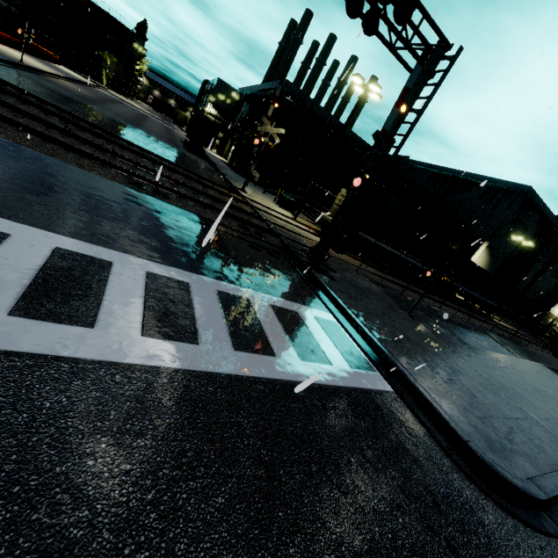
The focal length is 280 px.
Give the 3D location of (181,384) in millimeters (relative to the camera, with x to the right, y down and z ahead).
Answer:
(-1201, 1308, 3483)

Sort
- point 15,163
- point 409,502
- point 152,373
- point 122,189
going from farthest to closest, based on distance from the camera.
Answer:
1. point 122,189
2. point 15,163
3. point 409,502
4. point 152,373

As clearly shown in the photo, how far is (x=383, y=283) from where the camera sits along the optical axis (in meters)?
16.2

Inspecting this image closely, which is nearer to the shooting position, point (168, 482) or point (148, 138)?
point (168, 482)

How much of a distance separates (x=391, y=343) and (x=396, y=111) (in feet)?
23.6

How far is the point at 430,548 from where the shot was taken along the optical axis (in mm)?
3212

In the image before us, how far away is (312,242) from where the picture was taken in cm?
1592

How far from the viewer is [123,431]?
269 centimetres

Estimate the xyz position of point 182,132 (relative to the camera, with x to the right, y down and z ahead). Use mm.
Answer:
(-20055, -30526, 58635)

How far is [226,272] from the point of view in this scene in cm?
711

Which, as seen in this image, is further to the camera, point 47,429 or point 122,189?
point 122,189

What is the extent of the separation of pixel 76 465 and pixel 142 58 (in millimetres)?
97570

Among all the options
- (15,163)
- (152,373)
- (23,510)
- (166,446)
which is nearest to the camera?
(23,510)

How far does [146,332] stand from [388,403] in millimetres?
4636

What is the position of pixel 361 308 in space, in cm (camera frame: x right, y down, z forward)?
(277, 100, 937)

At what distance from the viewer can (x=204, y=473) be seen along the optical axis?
2.72 metres

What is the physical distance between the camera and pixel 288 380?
15.0ft

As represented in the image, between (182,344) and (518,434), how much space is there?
8087 millimetres

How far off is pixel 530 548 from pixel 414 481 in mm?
1900

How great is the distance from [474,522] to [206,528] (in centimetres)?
391

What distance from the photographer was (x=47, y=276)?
3.95 m

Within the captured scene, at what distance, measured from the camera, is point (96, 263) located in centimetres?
477

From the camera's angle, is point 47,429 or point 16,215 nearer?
point 47,429
